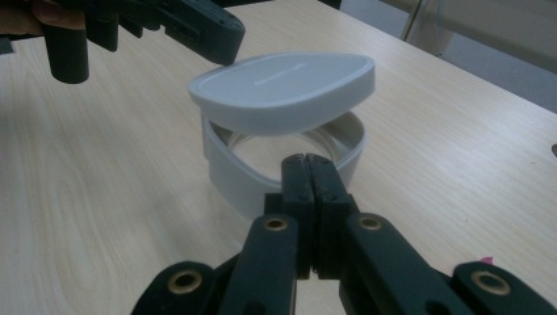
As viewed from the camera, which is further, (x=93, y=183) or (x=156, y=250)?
(x=93, y=183)

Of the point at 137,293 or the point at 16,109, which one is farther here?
the point at 16,109

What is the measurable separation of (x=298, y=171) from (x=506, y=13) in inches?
69.69

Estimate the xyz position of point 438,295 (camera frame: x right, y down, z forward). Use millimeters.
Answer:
(27, 24, 49)

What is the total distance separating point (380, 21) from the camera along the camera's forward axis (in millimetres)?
2251

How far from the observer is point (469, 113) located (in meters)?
0.359

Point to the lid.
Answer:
(283, 83)

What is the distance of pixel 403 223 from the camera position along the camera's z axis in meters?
0.235

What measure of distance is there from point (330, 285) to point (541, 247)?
184 millimetres

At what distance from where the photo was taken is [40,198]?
22.0cm

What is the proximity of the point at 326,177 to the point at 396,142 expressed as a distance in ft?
0.797

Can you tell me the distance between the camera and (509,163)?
0.299m

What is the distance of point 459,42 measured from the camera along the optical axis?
6.746ft

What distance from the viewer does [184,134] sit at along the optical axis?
283 millimetres

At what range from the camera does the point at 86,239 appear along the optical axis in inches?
7.89

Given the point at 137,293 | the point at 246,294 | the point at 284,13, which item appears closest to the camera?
the point at 246,294

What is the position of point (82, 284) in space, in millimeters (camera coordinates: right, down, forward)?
(-124, 81, 180)

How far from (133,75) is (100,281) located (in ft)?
0.830
